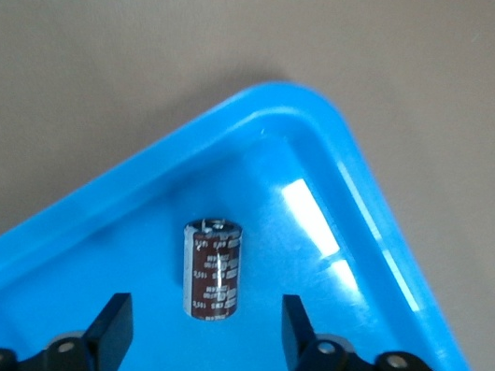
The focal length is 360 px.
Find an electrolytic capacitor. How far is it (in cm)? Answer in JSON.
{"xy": [214, 267], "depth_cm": 18.0}
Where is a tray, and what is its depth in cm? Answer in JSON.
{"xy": [375, 236], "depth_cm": 17.7}
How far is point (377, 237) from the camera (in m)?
0.177
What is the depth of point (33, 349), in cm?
21.4
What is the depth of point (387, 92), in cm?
19.7
